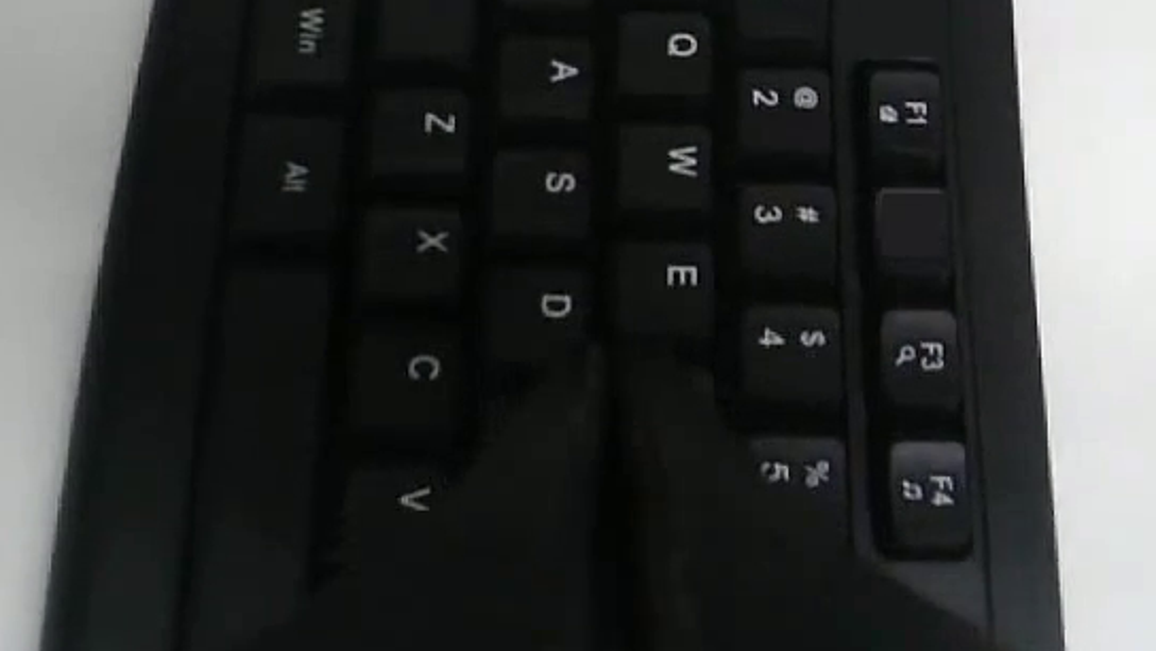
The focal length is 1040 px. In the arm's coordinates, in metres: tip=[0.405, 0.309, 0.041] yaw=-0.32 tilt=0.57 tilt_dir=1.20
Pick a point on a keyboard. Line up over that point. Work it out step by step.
Keyboard: at (502, 94)
Spot straight below the gripper: (597, 457)
Error right in the image ≈ -0.016 m
Error up in the image ≈ 0.055 m
Image right, in the arm's axes = (cos(yaw), sin(yaw)) = (cos(-0.32), sin(-0.32)) = (0.949, -0.315)
Image up, in the arm's axes = (-sin(yaw), cos(yaw)) = (0.315, 0.949)
Move = error right · image right + error up · image up = -0.016 · (0.949, -0.315) + 0.055 · (0.315, 0.949) = (0.002, 0.057) m
Goal = tip + move = (0.405, 0.309) + (0.002, 0.057) = (0.407, 0.366) m
Length of the move = √(0.002² + 0.057²) = 0.057 m
Already lined up (within 0.02 m)? 0.057 ≥ 0.02, so no
